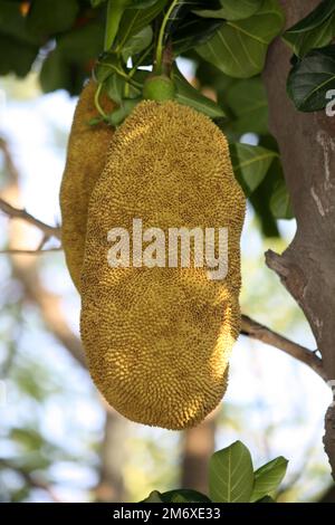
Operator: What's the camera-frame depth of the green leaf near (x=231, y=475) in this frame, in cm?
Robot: 209.2 cm
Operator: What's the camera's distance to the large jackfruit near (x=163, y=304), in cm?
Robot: 198.4 cm
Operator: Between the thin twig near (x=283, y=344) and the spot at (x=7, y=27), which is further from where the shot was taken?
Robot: The spot at (x=7, y=27)
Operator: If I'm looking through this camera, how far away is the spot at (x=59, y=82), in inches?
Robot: 127.0 in
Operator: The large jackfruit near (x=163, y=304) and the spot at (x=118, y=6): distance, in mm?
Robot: 487 mm
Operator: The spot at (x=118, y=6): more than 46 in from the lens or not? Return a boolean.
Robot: True
